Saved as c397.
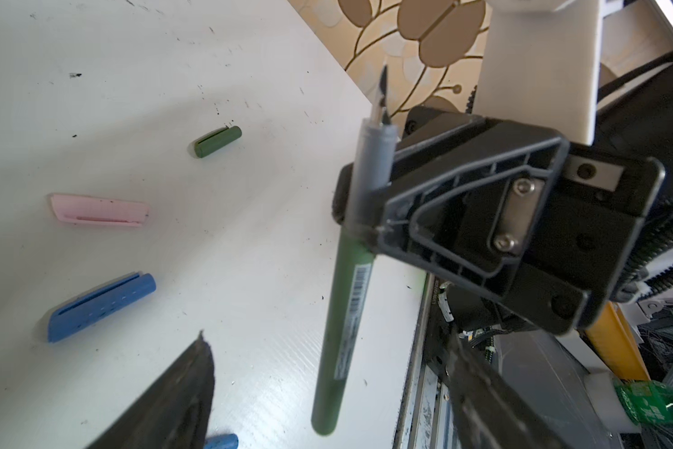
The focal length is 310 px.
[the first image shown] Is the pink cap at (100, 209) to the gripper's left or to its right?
The pink cap at (100, 209)? left.
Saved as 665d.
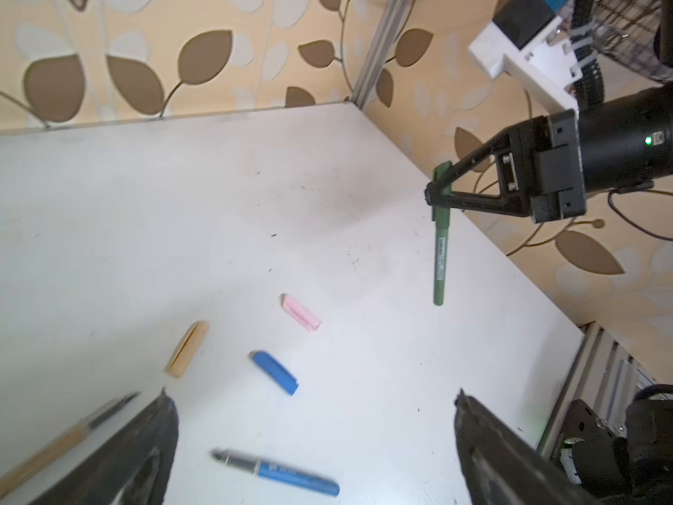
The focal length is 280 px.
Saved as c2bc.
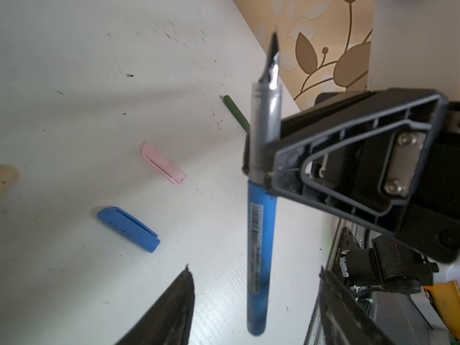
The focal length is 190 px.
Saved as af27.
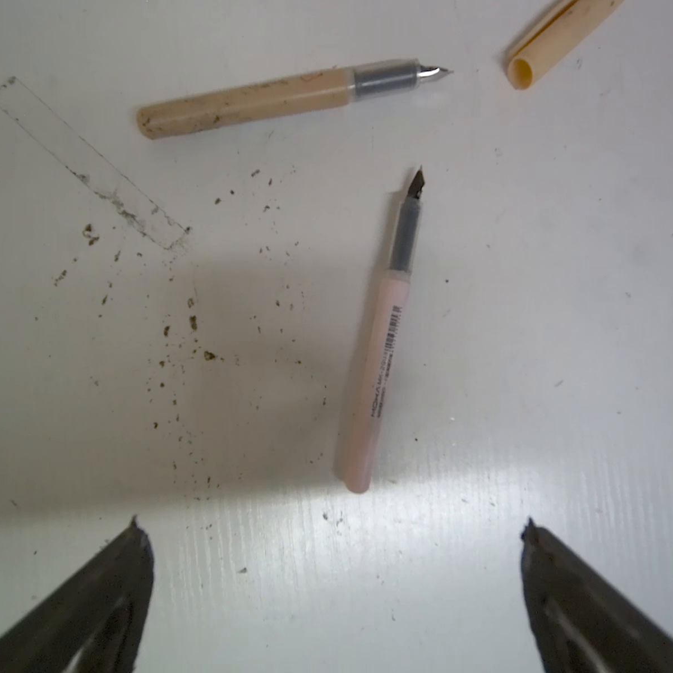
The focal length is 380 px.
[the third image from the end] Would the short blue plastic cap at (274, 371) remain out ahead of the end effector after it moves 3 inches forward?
yes
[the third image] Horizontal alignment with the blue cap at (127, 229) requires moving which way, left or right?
Left.
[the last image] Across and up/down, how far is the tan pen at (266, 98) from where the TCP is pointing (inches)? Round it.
Needs 1 inch left and 4 inches up to point at the tan pen at (266, 98).
